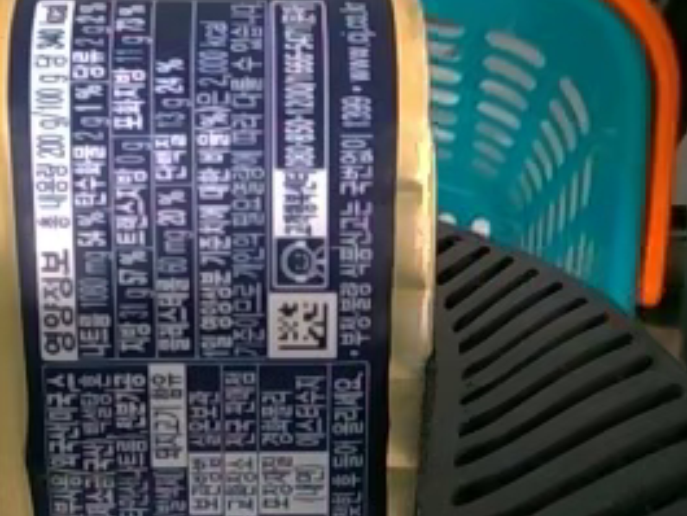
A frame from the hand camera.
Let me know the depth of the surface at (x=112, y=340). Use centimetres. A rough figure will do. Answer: 10cm
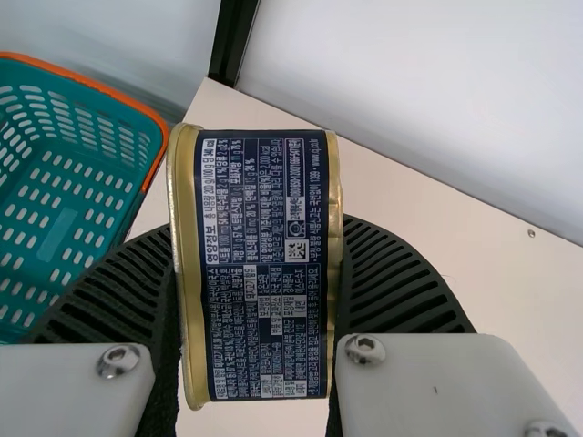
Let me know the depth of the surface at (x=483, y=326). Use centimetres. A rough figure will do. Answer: 54cm
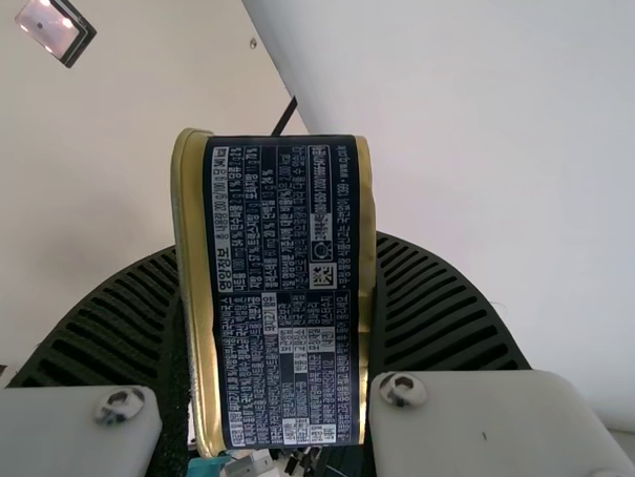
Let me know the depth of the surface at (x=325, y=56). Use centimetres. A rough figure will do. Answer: 69cm
